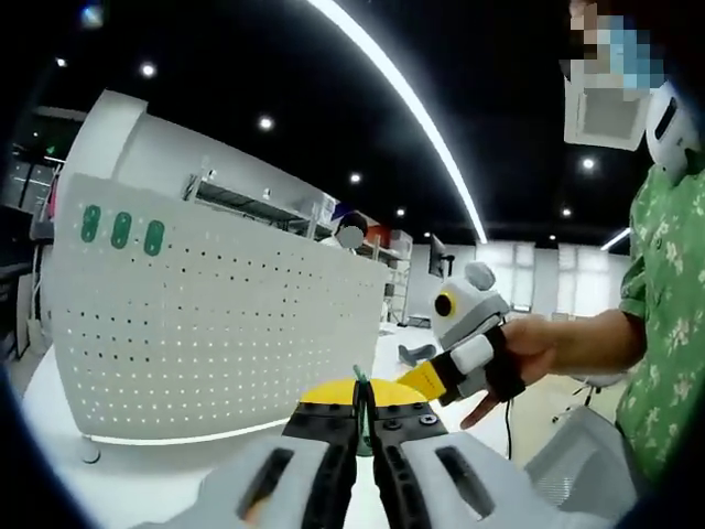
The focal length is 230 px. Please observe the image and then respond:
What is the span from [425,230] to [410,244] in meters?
0.623

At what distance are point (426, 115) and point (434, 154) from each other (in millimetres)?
1316

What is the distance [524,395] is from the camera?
54.2cm

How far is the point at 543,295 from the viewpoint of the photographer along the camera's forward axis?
163.71 inches

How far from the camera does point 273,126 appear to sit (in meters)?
2.406

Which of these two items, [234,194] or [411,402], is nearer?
[411,402]

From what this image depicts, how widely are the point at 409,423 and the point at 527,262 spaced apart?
602.5 centimetres

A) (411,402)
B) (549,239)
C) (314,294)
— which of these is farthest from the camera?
(549,239)

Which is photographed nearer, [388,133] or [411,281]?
[388,133]

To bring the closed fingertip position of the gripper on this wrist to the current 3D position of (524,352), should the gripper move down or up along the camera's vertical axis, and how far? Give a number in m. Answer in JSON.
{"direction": "down", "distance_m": 0.031}

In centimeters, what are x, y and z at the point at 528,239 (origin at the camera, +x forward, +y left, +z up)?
(459.7, -418.1, 74.5)

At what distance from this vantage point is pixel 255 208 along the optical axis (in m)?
2.516

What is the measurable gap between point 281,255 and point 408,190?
3.944 metres

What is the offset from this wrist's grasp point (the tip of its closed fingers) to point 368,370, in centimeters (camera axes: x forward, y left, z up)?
(48.1, -3.1, -22.9)

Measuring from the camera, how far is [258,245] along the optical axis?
33.9cm

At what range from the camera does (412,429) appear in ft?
0.199

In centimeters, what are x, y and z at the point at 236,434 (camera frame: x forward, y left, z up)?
(29.3, 21.6, -29.2)

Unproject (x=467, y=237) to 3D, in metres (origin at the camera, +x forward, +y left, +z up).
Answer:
(5.559, -2.840, 0.844)

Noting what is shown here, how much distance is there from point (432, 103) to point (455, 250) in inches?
173.77

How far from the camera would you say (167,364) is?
221mm

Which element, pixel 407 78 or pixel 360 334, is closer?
pixel 360 334

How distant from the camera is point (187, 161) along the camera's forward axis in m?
1.929

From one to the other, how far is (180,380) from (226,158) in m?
2.974

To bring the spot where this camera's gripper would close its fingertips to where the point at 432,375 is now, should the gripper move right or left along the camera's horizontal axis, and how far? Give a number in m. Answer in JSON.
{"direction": "right", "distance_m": 0.050}

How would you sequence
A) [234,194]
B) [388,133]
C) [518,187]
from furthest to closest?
[518,187]
[388,133]
[234,194]

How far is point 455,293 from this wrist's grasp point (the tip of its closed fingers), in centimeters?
13.6

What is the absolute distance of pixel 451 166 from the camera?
2386 mm
